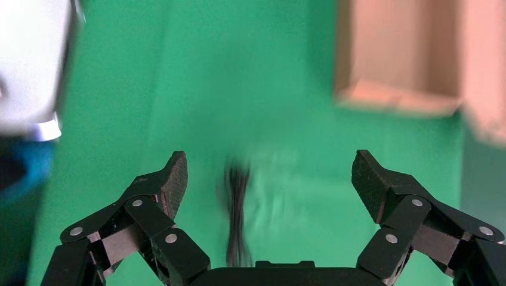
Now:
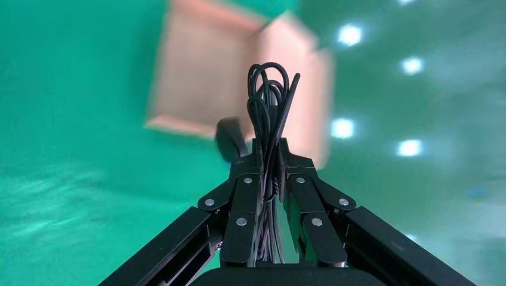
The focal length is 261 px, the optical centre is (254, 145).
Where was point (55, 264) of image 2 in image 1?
[258, 257]
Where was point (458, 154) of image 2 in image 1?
out of view
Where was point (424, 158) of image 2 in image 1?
out of view
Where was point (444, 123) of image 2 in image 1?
out of view
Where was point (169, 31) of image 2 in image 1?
out of view
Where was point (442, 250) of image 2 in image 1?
out of view
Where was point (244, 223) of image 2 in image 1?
on the gripper
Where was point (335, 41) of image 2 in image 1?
out of view
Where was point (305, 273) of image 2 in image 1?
on the gripper
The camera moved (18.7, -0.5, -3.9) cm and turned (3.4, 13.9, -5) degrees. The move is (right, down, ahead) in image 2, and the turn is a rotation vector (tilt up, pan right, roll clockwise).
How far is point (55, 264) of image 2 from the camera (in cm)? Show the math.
In image 1: (258, 257)
Lens distortion: small
With the camera's turn undone = (258, 257) rotated by (-3.4, -13.9, 5) degrees = (182, 277)
Disparity in x = 182 − 55 = 127 px
Pixels from centre = 182 − 254 = -72 px
Depth = (focal length × move right − pixels from centre × move ahead) / disparity = (261 × 18.7 − (-72) × (-3.9)) / 127 = (4880.7 − 280.8) / 127 = 4599.9 / 127 = 36.2 cm
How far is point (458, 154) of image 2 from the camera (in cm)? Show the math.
In image 1: out of view, so can't triangulate
Estimated depth ≈ 91.1 cm
